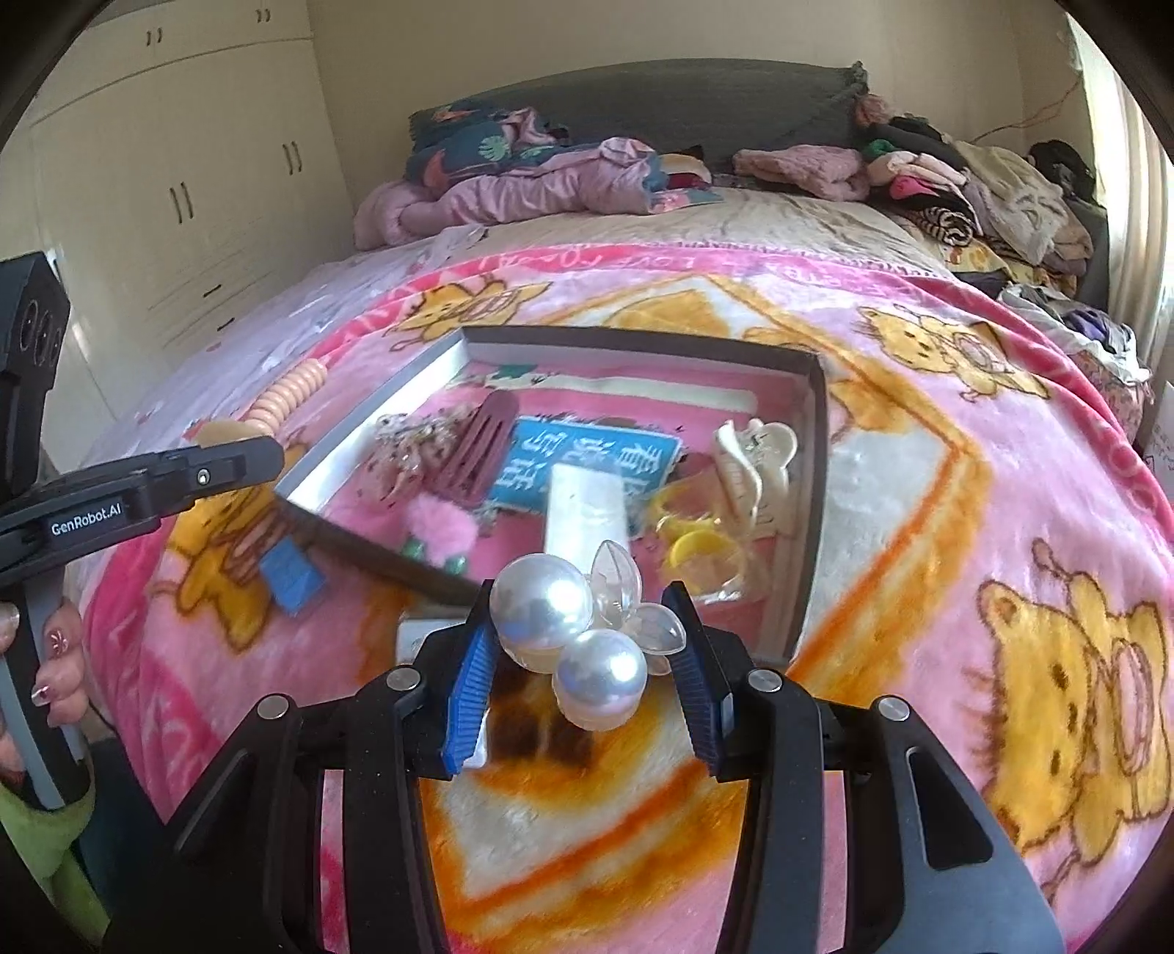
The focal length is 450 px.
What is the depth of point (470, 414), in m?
0.313
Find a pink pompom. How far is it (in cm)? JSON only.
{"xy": [439, 529], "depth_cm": 20.9}
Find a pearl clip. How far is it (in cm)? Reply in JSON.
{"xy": [543, 601], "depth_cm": 9.3}
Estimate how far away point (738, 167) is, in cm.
136.2
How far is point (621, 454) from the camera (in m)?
0.270
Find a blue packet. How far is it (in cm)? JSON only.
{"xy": [290, 577], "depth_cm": 20.8}
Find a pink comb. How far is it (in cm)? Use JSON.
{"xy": [478, 439], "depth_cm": 27.5}
